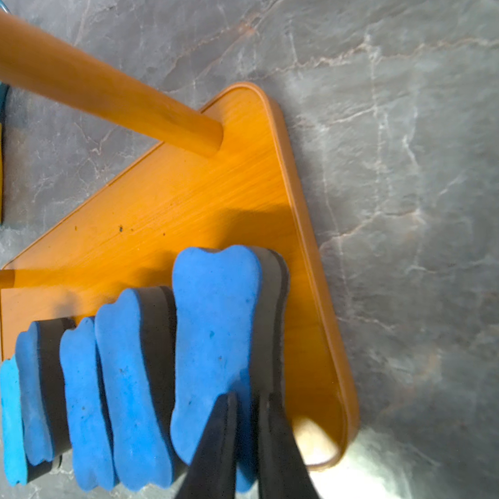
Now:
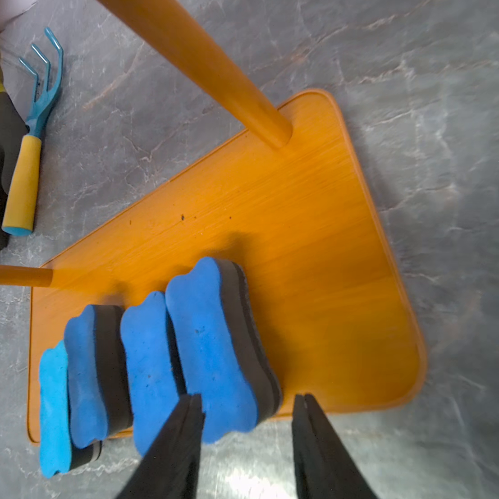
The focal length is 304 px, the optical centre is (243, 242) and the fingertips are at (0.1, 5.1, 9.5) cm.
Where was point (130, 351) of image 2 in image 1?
[68, 378]
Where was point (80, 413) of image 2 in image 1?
[32, 431]
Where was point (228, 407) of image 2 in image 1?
[148, 459]
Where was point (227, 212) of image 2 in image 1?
[161, 228]
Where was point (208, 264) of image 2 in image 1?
[129, 298]
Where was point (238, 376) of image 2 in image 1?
[155, 427]
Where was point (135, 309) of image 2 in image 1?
[72, 334]
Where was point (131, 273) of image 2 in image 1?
[79, 285]
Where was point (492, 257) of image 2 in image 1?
[459, 310]
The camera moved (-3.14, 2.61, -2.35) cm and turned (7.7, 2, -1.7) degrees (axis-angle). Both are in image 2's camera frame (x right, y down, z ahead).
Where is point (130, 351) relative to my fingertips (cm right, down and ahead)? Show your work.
In image 1: (68, 378)
Lens distortion: small
Without the rotation = (68, 378) rotated by (-7.7, -2, 1.7) degrees = (35, 428)
Shift in x = 35 - 130 = -95 px
Pixels from centre = 35 - 243 = -208 px
Depth = (focal length * move right - pixels from centre * move ahead) / shift = (304 * (-3.14) - (-208) * (-2.35)) / (-95) = (-954.56 - 488.8) / (-95) = -1443.36 / (-95) = 15.2 cm
Right of the camera ~ -5.7 cm
Down from the camera ~ 5.1 cm
Offset = (right, down, depth) - fingertips = (-5.7, 5.1, 15.2) - (0.1, 5.1, 9.5) = (-5.8, 0.0, 5.7) cm
If I closed now, would that point be between the fingertips? no
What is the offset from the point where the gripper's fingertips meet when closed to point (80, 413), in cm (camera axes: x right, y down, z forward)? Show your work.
In image 1: (32, 431)
Lens distortion: small
Without the rotation = (32, 431) rotated by (-7.7, -2, 1.7) degrees = (-14, 492)
Shift in x = -14 - 80 = -94 px
Pixels from centre = -14 - 243 = -257 px
Depth = (focal length * move right - pixels from centre * move ahead) / shift = (304 * (-3.14) - (-257) * (-2.35)) / (-94) = (-954.56 - 603.95) / (-94) = -1558.51 / (-94) = 16.6 cm
Right of the camera ~ -8.9 cm
Down from the camera ~ 8.8 cm
Offset = (right, down, depth) - fingertips = (-8.9, 8.8, 16.6) - (0.1, 5.1, 9.5) = (-9.0, 3.7, 7.1) cm
If I closed now, would that point be between the fingertips? no
